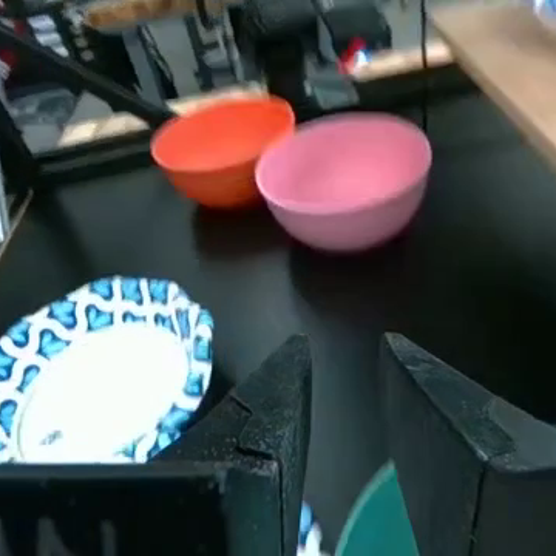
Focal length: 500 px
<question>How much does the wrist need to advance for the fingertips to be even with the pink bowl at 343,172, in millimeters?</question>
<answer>Still 405 millimeters.</answer>
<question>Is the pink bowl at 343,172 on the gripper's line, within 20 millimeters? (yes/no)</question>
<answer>no</answer>
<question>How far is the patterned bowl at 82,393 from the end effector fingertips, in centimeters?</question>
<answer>My estimate: 32.9 centimeters.</answer>
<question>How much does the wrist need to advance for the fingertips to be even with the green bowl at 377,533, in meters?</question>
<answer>Roughly 0.064 meters.</answer>
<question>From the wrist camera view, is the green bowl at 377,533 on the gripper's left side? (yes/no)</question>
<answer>no</answer>
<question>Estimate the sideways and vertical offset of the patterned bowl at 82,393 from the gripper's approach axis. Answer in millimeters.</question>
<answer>Move 181 millimeters left and 157 millimeters down.</answer>
